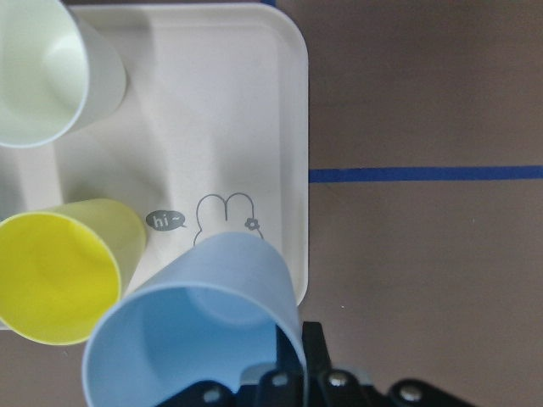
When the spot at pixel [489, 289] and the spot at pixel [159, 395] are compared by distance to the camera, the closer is the spot at pixel [159, 395].
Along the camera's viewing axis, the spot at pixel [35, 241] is ten inches out.
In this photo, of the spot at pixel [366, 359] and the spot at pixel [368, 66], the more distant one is the spot at pixel [366, 359].
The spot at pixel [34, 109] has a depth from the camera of nine inches.
